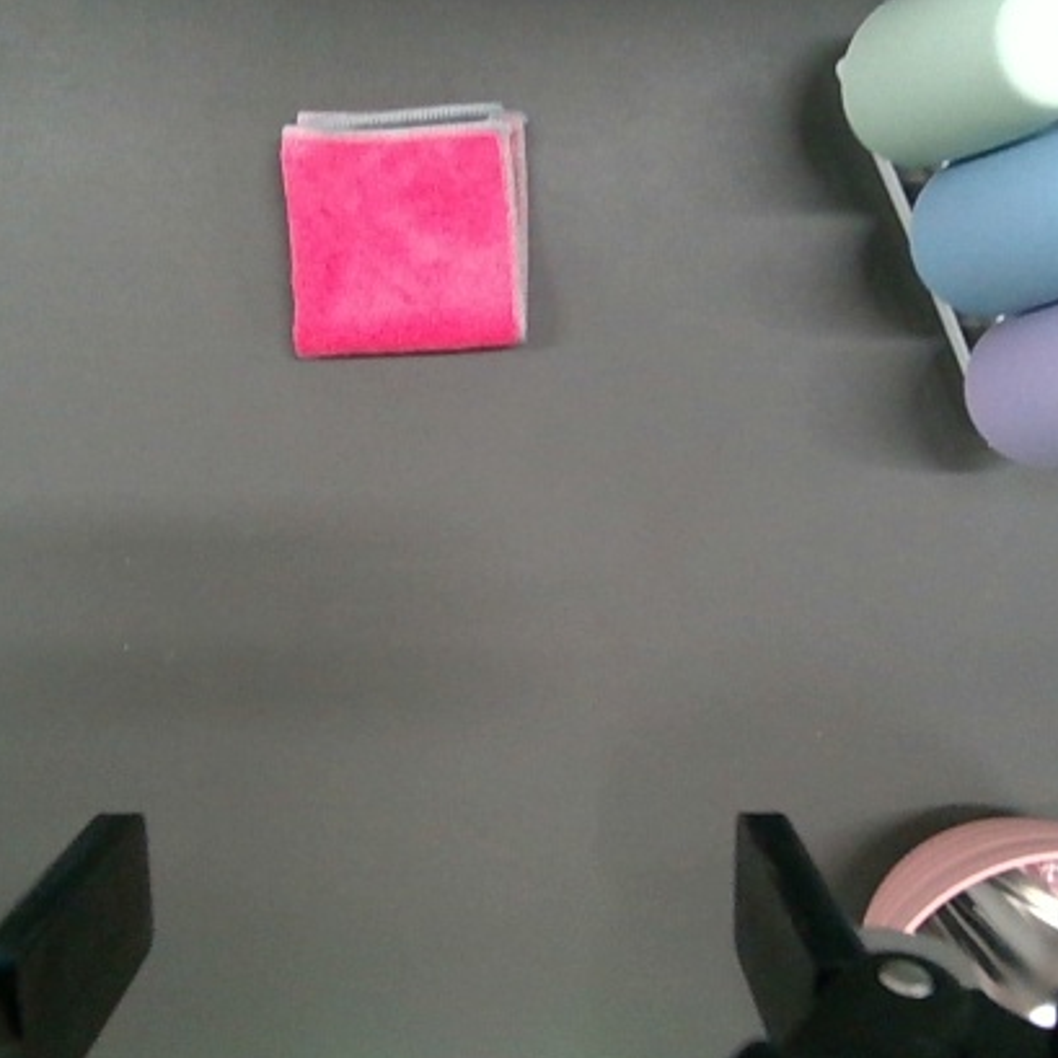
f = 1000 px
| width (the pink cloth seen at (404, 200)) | 118 mm |
